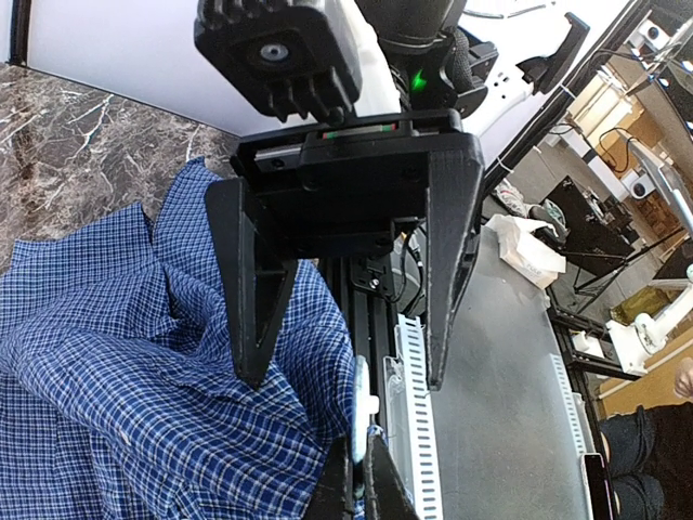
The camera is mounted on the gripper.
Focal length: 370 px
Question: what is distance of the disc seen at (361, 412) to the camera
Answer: The camera sees the disc seen at (361, 412) at a depth of 8.6cm.

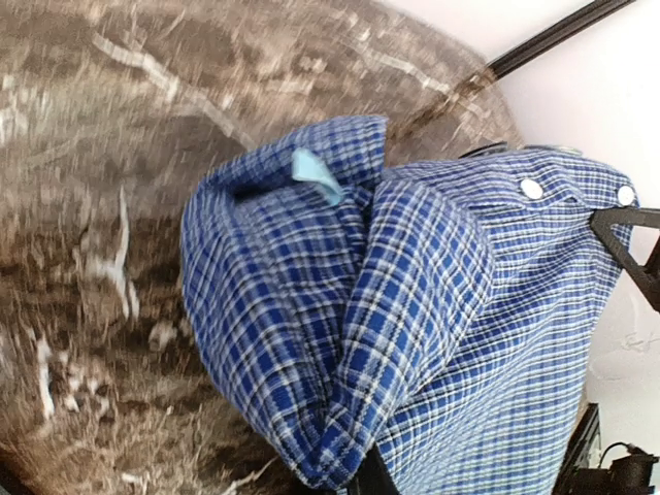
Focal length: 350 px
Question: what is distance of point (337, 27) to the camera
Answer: The camera sees point (337, 27) at a depth of 33.1cm.

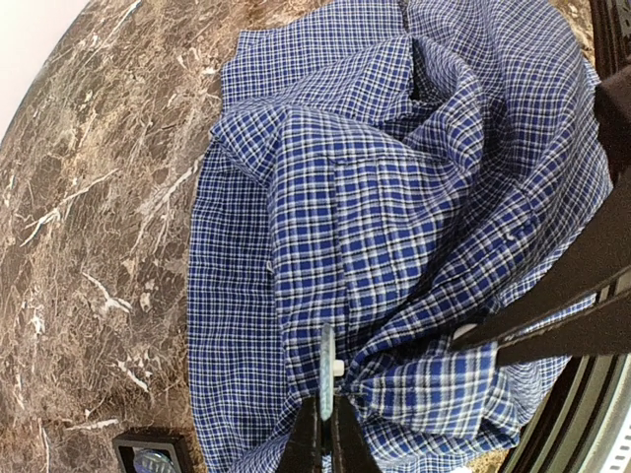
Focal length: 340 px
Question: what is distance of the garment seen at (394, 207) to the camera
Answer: The camera sees the garment seen at (394, 207) at a depth of 13.5cm.

